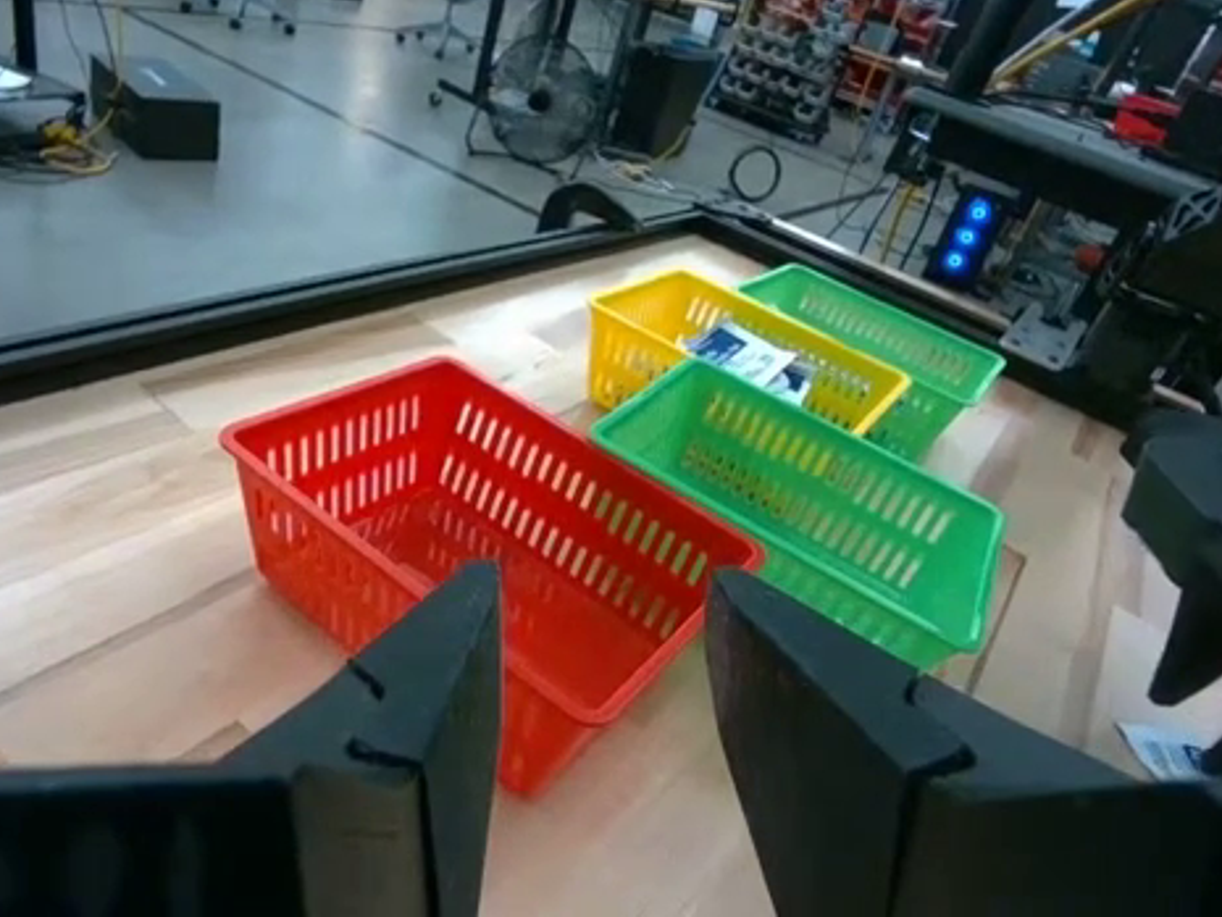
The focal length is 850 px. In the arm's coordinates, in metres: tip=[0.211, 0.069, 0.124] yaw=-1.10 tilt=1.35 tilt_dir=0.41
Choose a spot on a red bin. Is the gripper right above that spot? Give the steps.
Red bin: pixel (413, 474)
Where the gripper would land: below the image
Error right in the image ≈ -0.031 m
Error up in the image ≈ 0.223 m
Image right, in the arm's axes = (cos(yaw), sin(yaw)) = (cos(-1.10), sin(-1.10)) = (0.454, -0.891)
Image up, in the arm's axes = (-sin(yaw), cos(yaw)) = (0.891, 0.454)
Move = error right × image right + error up × image up = -0.031 × (0.454, -0.891) + 0.223 × (0.891, 0.454) = (0.185, 0.129) m
Goal = tip + move = (0.211, 0.069) + (0.185, 0.129) = (0.396, 0.198) m
Length of the move = √(0.185² + 0.129²) = 0.226 m
Lined up (within 0.02 m)? 0.226 ≥ 0.02, so no
